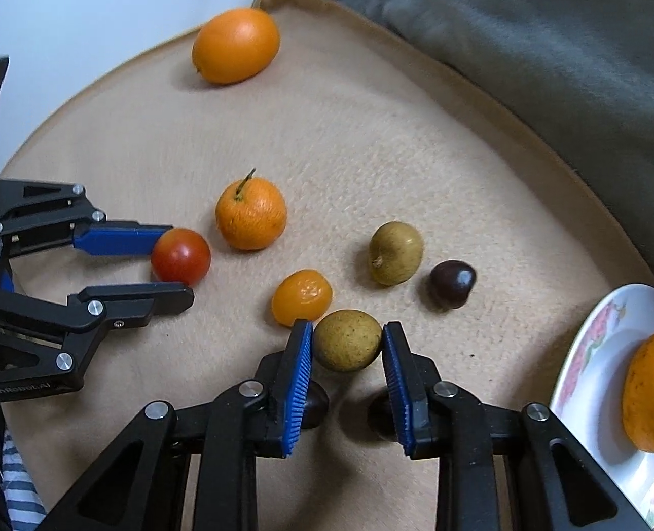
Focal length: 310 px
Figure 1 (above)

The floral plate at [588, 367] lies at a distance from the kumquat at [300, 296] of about 15.3cm.
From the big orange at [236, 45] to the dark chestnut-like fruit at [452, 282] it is 22.1cm.
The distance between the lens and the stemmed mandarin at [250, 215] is 14.1cm.
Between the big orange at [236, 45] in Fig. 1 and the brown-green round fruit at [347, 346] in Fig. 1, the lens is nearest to the brown-green round fruit.
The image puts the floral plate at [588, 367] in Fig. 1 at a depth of 11.3cm.
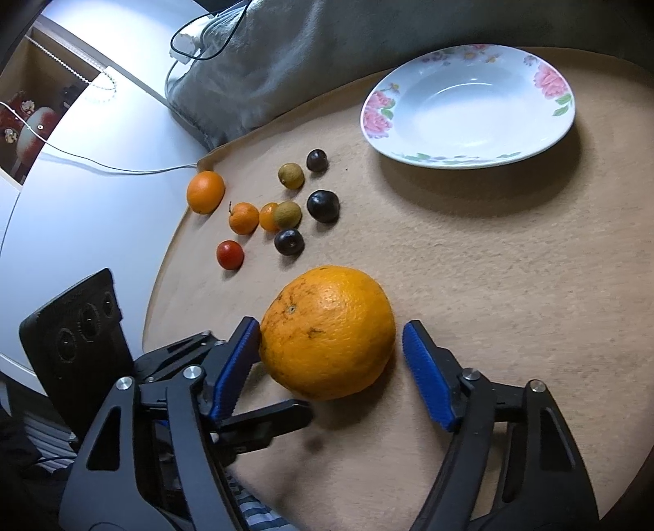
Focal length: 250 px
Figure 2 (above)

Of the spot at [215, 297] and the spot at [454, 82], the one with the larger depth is the spot at [215, 297].
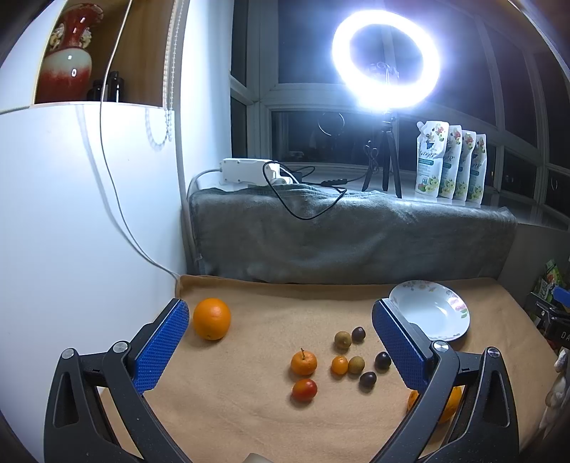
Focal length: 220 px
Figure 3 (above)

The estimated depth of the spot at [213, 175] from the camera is 47.7cm.
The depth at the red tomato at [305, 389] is 22.1cm.
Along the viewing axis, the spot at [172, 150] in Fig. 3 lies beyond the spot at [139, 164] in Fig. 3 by 8.7cm.
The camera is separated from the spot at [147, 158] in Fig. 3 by 30.6cm.
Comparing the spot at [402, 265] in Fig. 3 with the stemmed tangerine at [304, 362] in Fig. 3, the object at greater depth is the spot at [402, 265] in Fig. 3.
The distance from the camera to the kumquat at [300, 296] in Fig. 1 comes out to 13.2cm.
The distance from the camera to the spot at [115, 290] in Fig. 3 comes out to 24.4cm.
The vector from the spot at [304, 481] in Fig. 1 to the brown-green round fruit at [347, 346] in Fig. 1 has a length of 7.1cm.
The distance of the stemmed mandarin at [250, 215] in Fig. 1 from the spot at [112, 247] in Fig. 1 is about 7.8cm.
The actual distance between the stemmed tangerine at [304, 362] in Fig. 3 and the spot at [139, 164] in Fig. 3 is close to 39.0cm.
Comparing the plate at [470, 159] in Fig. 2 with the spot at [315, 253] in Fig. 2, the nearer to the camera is the plate at [470, 159] in Fig. 2.
